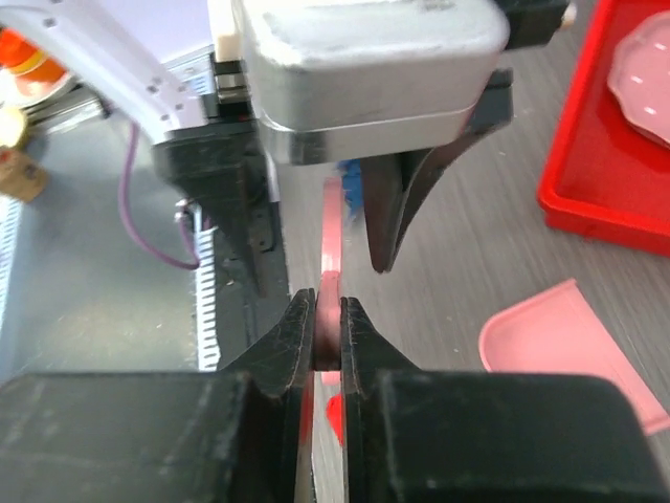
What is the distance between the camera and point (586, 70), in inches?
16.1 in
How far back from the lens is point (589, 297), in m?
0.406 m
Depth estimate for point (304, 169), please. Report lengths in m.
0.561 m
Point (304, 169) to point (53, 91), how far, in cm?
54.2 cm
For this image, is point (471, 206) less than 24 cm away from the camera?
nope
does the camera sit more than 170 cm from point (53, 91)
nope
